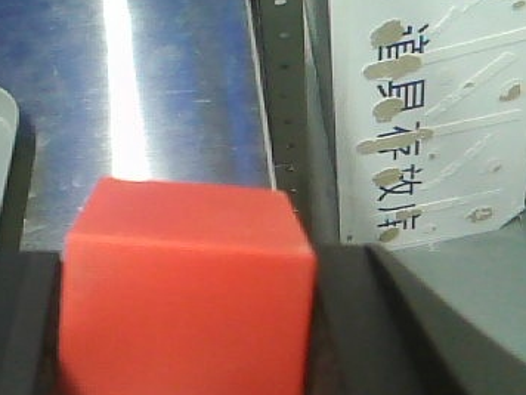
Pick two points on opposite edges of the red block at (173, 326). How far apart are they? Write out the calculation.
Physical size ≈ 3.3 cm
Opposite edges: (60, 317), (306, 338)
Size in pixels = sqrt((306 - 60)^2 + (338 - 317)^2) = 247 px
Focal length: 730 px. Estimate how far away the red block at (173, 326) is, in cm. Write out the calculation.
Depth = focal length * physical size / size in pixels = 730 * 3.3 / 247 = 9.8 cm
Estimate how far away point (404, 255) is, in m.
1.189
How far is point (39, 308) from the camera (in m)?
0.095
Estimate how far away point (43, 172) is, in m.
0.374
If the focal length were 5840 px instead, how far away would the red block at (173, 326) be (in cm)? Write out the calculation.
Depth = focal length * physical size / size in pixels = 5840 * 3.3 / 247 = 78.0 cm
